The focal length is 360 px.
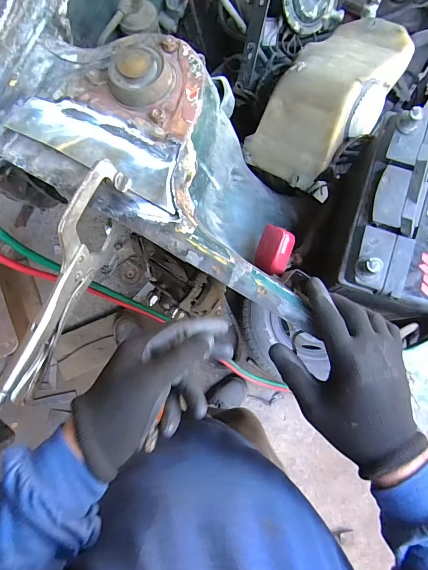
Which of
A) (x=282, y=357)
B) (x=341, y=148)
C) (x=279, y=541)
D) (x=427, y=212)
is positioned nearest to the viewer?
(x=279, y=541)

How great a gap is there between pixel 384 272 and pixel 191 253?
22.0 centimetres

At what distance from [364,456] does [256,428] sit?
1.490 feet

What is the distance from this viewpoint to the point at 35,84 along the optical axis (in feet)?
1.460

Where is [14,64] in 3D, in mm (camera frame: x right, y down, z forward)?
(-246, -272, 442)

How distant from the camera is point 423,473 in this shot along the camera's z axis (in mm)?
312

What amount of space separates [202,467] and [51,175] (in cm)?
34.9

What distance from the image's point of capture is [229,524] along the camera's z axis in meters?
0.283

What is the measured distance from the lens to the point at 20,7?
1.358 feet

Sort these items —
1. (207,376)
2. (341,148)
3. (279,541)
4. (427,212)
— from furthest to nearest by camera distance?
(207,376), (341,148), (427,212), (279,541)

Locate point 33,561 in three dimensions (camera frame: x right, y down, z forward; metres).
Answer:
(-0.137, 0.210, 0.271)

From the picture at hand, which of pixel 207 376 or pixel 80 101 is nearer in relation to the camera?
pixel 80 101

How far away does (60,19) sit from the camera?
500 mm

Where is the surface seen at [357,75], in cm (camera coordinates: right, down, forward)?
(18.2, -26.7, 45.5)

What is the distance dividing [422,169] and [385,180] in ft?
0.166

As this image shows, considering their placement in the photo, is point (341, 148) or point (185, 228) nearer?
point (185, 228)

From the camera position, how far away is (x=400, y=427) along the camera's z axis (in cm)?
32.4

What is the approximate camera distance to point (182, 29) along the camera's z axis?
33.33 inches

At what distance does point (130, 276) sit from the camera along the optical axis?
141.0cm

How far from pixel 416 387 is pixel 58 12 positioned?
2.162ft

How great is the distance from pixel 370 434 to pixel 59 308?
0.319m

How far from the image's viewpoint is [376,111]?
1.622 feet

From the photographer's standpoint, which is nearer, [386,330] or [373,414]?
[373,414]
